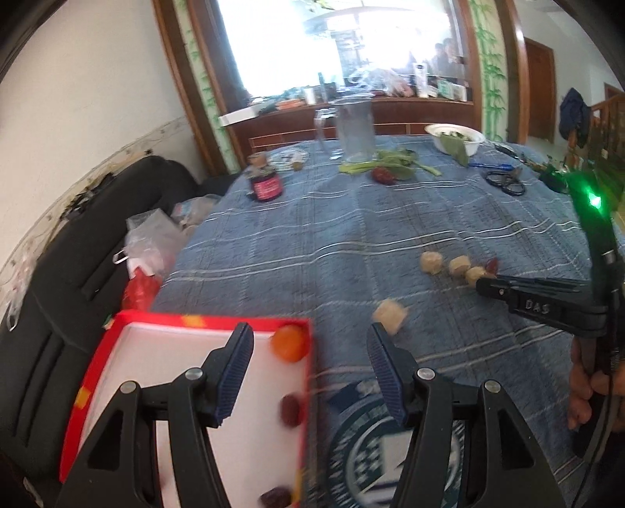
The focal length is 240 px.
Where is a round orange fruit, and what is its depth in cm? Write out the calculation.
Pixel: (289, 339)
Endpoints: (271, 346), (305, 342)
Size in the image = √((305 - 271)² + (346 - 342)²) = 34 px
True size ≈ 2.8 cm
Distance = focal length × true size / size in the image = 240 × 2.8 / 34 = 19.8 cm
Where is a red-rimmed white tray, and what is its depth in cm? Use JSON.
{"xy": [146, 348], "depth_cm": 22.5}
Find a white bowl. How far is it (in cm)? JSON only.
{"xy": [434, 129], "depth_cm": 47.6}
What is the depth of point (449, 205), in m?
0.32
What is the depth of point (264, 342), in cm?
21.7
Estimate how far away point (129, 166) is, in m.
0.91
